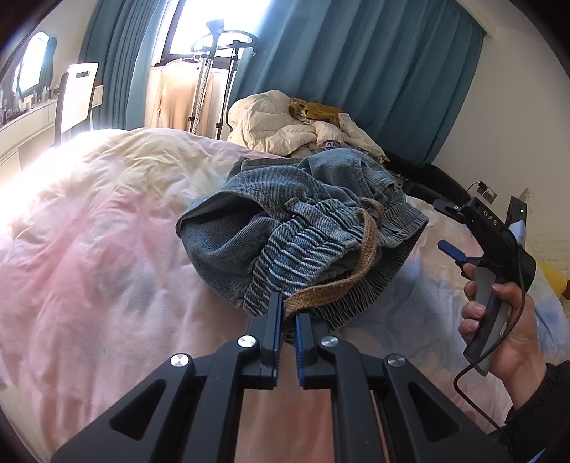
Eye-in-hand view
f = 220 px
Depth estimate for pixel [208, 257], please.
~15.2 cm
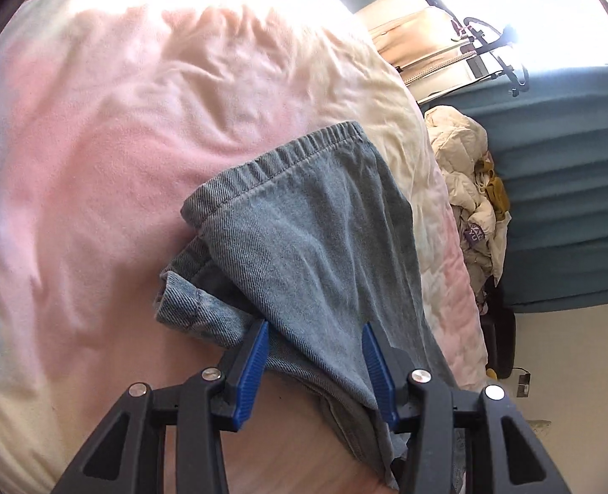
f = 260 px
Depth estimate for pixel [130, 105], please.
~10.9 cm
